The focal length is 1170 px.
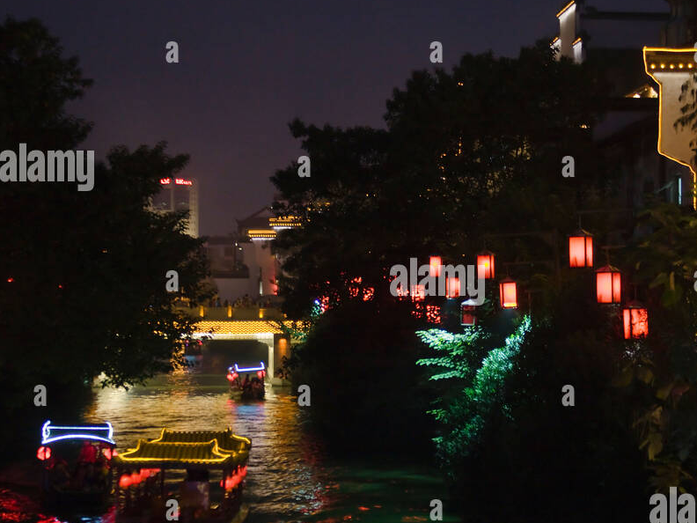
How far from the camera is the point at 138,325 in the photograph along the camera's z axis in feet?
116

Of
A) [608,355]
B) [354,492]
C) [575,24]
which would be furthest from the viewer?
[575,24]

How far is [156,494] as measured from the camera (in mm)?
28099

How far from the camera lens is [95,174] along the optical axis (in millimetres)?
31975

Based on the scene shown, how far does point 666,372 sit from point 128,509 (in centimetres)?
1402

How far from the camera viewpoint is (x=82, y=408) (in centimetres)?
6959

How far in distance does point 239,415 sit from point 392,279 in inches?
718

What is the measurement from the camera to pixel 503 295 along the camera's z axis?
1146 inches

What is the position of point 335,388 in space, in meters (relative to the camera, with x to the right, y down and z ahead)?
(-0.60, 5.93, 54.34)

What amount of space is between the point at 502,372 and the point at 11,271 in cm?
1244

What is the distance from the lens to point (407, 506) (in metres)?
34.2

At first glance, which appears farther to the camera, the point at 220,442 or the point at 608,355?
the point at 220,442

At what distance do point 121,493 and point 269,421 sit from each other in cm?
3131

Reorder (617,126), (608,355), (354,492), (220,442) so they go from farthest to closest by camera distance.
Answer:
(617,126) > (354,492) > (220,442) > (608,355)

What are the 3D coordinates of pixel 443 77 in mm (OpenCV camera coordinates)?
(4078, -7913, 50386)

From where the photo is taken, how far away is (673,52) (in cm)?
2532

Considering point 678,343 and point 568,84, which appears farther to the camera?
point 568,84

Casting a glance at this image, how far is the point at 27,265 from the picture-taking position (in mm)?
29871

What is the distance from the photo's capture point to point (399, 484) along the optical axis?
3871cm

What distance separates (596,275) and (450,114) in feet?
81.5

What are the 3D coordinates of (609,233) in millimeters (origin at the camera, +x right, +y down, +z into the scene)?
(8332, -899, 36853)

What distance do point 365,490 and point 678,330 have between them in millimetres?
23438

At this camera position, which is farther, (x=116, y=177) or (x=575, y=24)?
(x=575, y=24)
